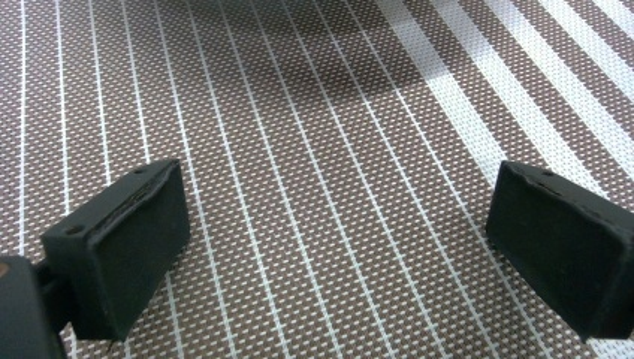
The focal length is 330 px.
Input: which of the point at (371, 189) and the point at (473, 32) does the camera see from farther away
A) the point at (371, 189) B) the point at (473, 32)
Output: B
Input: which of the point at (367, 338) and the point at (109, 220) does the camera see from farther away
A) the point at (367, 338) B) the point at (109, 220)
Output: A
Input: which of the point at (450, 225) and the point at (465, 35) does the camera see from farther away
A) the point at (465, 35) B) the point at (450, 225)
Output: A
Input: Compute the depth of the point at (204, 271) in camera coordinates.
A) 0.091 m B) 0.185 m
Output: A
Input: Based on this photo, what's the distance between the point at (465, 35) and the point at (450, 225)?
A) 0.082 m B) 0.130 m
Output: A
